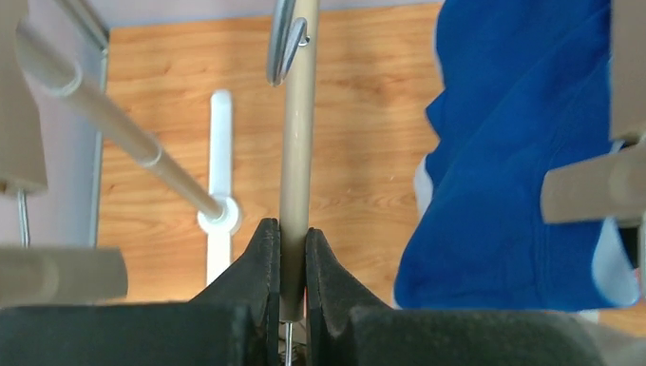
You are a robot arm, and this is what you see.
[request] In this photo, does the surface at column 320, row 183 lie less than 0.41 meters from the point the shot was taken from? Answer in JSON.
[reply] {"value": false}
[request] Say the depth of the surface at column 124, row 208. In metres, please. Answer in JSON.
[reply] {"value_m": 0.570}
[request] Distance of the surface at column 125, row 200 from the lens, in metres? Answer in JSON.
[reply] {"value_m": 0.574}
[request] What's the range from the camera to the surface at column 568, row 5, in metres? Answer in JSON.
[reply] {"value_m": 0.217}
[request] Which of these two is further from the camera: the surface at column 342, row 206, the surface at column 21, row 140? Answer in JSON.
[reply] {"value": "surface at column 342, row 206"}
